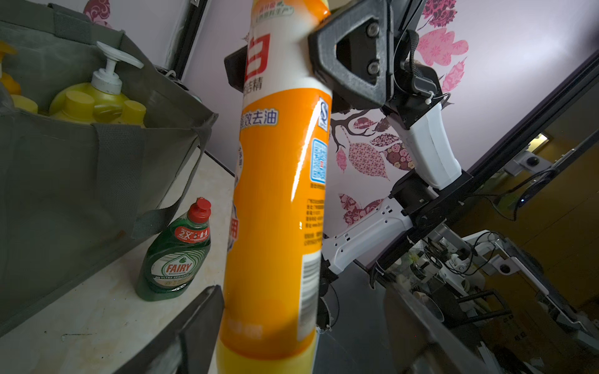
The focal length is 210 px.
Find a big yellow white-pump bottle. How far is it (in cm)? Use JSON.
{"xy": [106, 84], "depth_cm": 33.5}
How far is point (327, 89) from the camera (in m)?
0.109
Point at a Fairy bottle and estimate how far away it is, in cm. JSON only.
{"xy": [177, 259], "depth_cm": 32.9}
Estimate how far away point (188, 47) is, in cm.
76.8
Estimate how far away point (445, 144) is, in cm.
33.0
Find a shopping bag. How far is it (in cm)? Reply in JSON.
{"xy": [65, 181], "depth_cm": 20.5}
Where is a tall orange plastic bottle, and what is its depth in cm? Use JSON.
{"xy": [279, 211], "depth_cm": 9.3}
